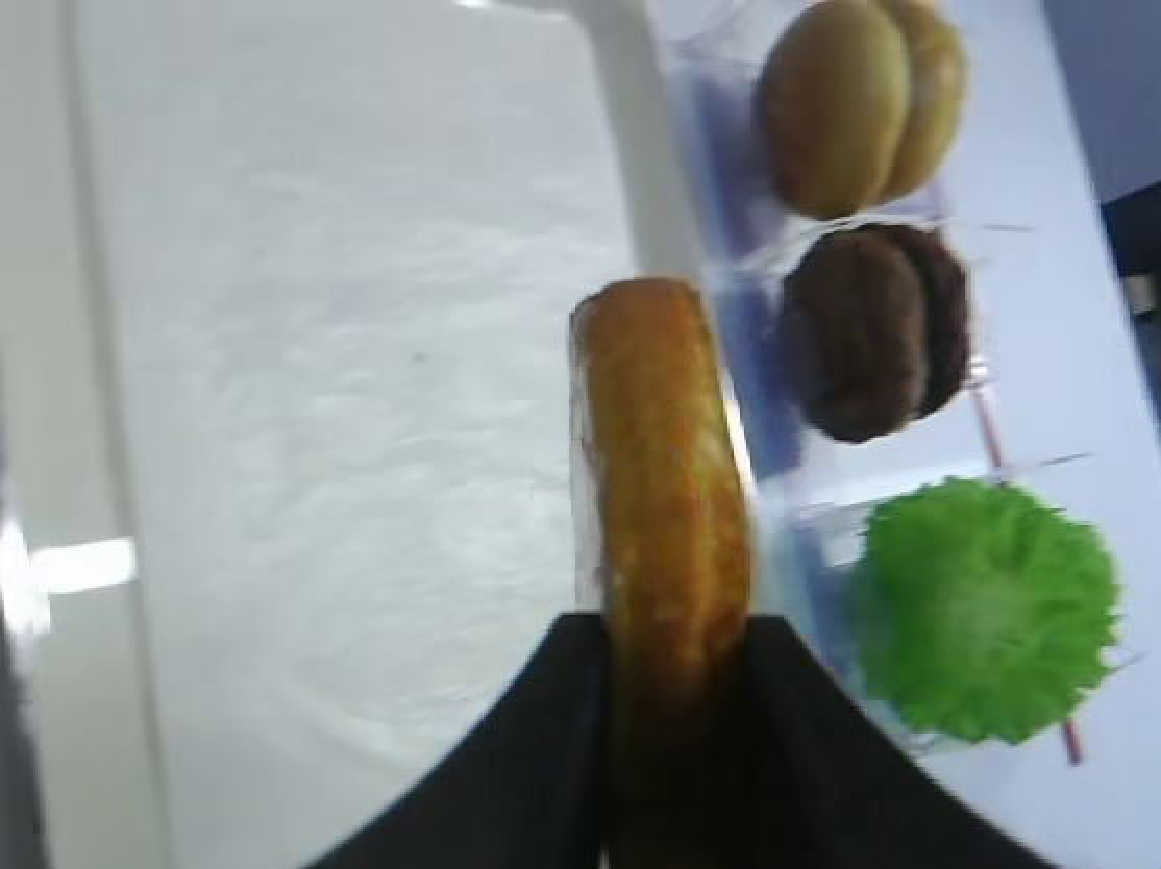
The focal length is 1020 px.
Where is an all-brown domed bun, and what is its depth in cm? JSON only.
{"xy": [855, 311], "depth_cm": 42.2}
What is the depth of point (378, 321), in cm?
35.1
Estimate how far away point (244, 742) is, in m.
0.295
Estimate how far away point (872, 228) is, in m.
0.424
